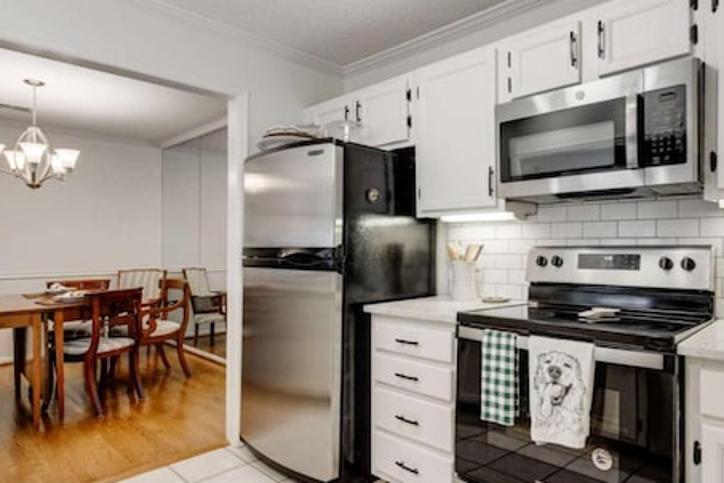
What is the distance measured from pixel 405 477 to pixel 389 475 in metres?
0.11

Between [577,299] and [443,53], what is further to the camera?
[443,53]

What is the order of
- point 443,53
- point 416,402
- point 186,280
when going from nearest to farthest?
1. point 416,402
2. point 443,53
3. point 186,280

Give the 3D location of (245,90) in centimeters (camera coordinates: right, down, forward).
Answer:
(-69, -92, 302)

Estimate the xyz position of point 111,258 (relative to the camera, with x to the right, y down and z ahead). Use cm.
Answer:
(-285, 20, 585)

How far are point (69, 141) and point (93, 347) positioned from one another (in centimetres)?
292

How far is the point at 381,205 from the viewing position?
96.0 inches

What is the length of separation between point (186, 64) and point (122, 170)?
3.62m

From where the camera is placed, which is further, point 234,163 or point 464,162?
point 234,163

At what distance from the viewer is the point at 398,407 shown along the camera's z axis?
2.19 meters

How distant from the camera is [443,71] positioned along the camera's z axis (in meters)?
2.37

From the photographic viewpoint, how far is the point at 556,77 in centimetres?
193

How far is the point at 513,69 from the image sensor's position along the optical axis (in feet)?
6.83

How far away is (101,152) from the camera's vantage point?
19.0 feet

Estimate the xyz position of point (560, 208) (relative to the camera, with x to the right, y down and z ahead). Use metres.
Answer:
(0.96, -0.16, 2.21)

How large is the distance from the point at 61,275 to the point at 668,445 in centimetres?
592

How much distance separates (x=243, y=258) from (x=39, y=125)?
3.86 meters

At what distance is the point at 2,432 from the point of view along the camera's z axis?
10.9ft

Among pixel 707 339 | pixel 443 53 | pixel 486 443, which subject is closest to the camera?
pixel 707 339

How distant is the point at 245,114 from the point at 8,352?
4208 millimetres

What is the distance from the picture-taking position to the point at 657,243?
1.88 metres

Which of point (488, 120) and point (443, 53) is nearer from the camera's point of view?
point (488, 120)

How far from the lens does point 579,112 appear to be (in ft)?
5.91
